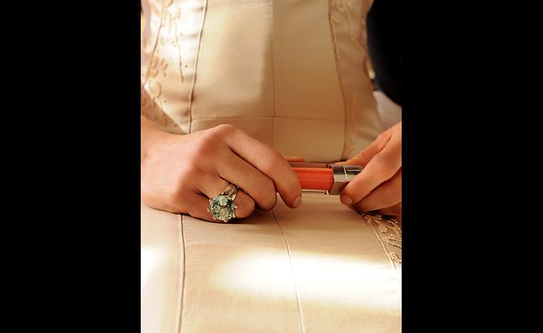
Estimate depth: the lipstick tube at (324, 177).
The depth is 21.8 in.

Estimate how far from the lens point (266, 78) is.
Point (266, 78) sits about 25.7 in away.

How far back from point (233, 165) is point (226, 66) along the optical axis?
Close to 5.3 in.

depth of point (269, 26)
Estimated at 25.9 in.

